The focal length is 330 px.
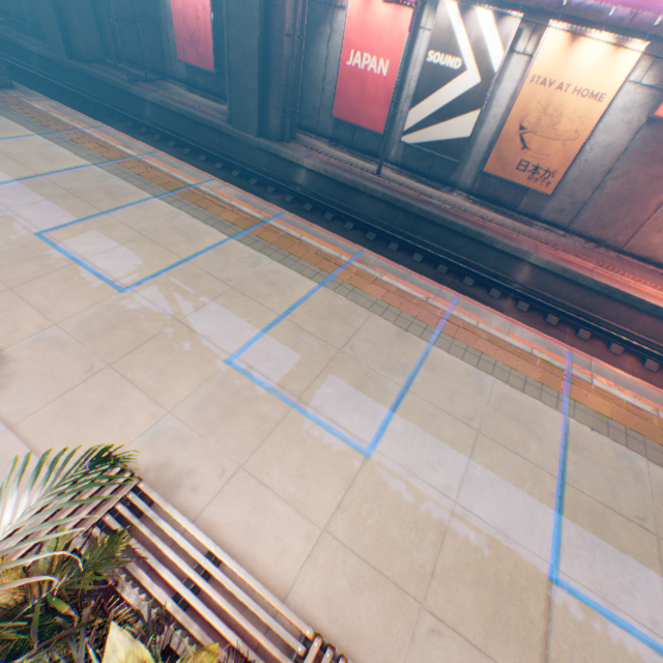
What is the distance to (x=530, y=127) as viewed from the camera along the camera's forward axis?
11578 millimetres

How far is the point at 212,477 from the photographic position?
481 cm

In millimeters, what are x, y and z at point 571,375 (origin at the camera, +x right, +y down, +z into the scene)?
(5539, 1017, 7656)

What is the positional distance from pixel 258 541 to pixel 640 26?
15937mm

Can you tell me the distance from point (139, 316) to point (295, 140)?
12858 mm

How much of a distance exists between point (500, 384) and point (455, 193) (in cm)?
1048

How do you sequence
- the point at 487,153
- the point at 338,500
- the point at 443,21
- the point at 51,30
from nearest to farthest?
the point at 338,500
the point at 443,21
the point at 487,153
the point at 51,30

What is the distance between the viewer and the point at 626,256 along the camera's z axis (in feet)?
41.5

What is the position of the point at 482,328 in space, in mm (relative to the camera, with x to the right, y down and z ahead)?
(3780, -65, 8312)

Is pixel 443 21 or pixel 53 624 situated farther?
pixel 443 21

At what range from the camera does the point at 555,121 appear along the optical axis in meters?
11.2

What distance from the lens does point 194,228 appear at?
9.20 metres

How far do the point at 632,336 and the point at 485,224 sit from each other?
6.29 meters

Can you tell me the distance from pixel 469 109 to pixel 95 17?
70.5 feet

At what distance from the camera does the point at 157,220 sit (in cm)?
918

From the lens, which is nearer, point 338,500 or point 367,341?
point 338,500

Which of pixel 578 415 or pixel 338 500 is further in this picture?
pixel 578 415

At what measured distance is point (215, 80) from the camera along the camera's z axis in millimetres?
17781

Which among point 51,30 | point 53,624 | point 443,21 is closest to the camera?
point 53,624

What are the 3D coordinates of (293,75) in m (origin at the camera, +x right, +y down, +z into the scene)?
(-1.56, -10.56, 13.66)

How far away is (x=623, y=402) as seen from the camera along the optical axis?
734 centimetres

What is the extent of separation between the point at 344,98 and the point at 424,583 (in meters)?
16.6

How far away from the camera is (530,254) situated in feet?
38.8
